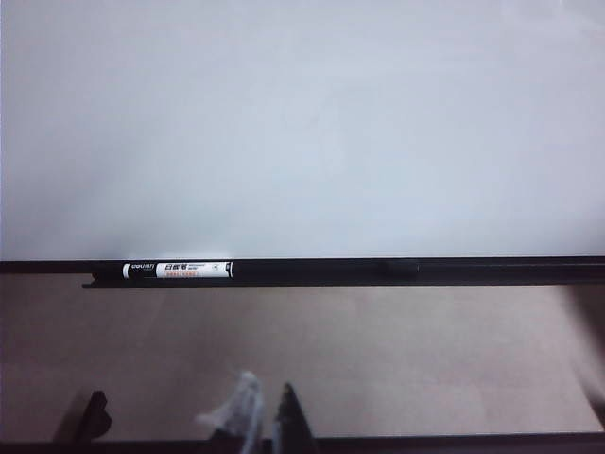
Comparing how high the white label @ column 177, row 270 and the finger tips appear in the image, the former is higher.
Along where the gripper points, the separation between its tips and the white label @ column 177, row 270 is 11.2 in.
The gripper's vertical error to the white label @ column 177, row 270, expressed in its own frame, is 6.4 in down.
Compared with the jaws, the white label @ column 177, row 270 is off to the left.
